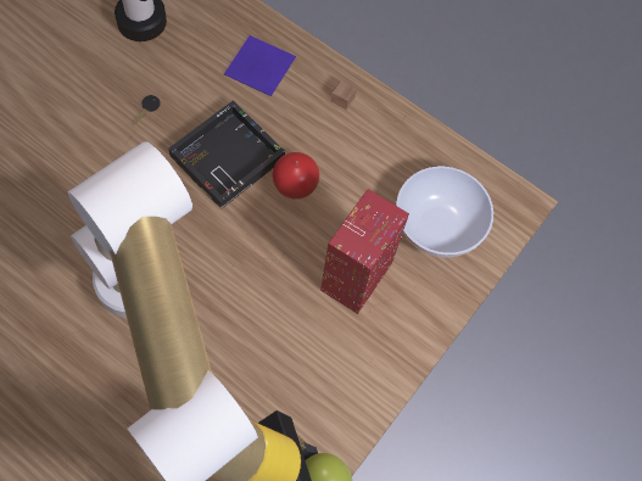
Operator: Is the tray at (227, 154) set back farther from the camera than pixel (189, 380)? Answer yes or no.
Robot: yes
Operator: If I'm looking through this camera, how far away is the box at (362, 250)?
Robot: 1.11 metres
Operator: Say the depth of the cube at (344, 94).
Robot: 1.36 metres
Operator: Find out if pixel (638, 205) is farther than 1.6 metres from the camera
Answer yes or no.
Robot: yes
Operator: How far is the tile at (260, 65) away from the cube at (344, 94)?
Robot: 0.15 metres
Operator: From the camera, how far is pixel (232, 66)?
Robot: 1.40 metres
